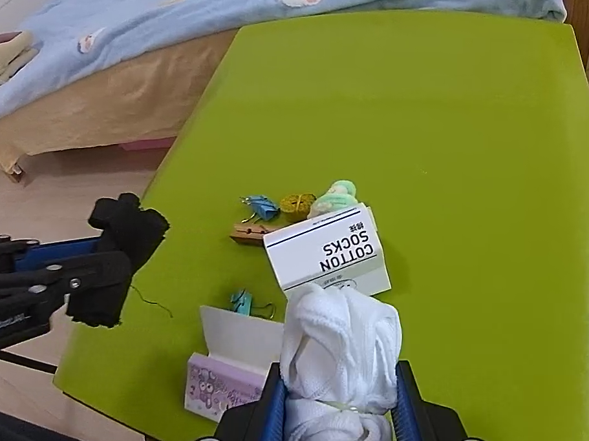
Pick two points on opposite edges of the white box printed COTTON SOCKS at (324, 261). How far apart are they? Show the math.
Physical size ~ 6.5 cm
Edges: (276, 278), (381, 243)
Apparent size = sqrt((381 - 276)**2 + (278 - 243)**2) = 111 px
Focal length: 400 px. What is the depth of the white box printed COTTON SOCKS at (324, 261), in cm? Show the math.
Depth = focal length * physical size / apparent size = 400 * 6.5 / 111 = 23.4 cm
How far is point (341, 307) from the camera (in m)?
0.103
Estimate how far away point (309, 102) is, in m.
0.391
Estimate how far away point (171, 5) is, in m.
0.601
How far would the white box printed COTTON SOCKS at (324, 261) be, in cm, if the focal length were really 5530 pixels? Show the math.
Depth = focal length * physical size / apparent size = 5530 * 6.5 / 111 = 323.8 cm
